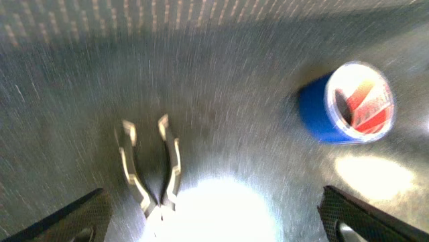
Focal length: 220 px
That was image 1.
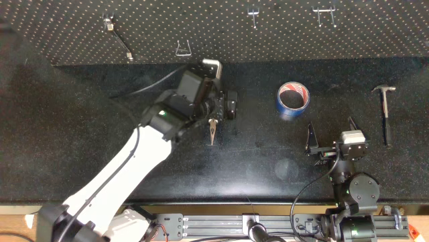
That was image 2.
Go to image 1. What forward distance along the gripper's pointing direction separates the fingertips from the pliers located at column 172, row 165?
12.0 cm.
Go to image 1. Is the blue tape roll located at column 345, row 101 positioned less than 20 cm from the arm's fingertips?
No.
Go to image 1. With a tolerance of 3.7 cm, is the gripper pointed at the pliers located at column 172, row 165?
No.
